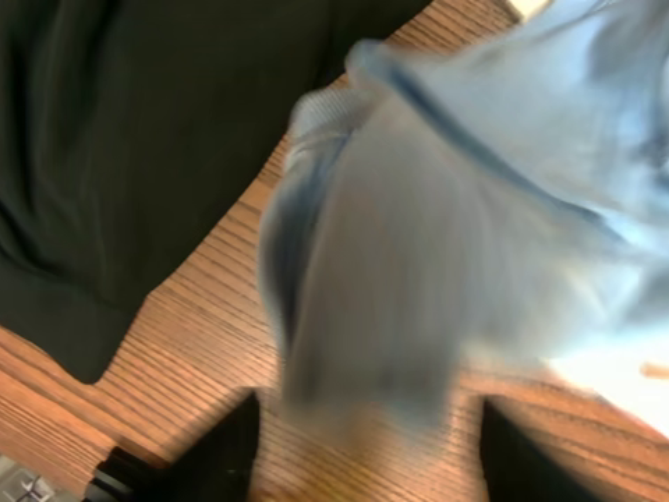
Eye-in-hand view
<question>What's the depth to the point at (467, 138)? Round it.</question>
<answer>19 cm</answer>
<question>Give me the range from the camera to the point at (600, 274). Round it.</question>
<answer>19 cm</answer>
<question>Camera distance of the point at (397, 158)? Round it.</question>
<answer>20 cm</answer>
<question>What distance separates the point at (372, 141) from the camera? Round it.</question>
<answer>20 cm</answer>
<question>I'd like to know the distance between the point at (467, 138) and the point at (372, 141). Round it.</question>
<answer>4 cm</answer>
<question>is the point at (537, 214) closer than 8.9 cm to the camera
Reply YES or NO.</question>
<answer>NO</answer>
